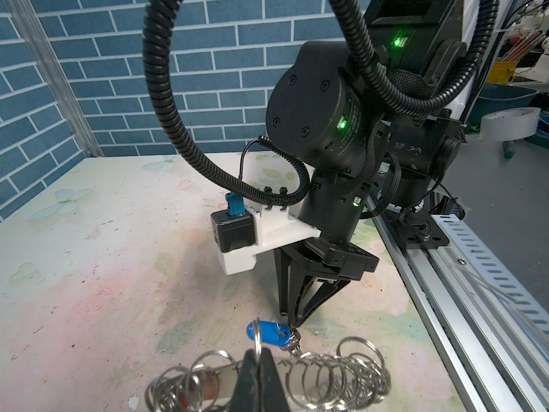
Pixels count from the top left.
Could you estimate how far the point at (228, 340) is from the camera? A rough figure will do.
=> 25 centimeters.
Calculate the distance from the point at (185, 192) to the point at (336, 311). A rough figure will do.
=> 36 centimeters.
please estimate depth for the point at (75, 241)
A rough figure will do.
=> 37 centimeters.
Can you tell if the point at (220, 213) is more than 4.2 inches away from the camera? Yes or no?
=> Yes.
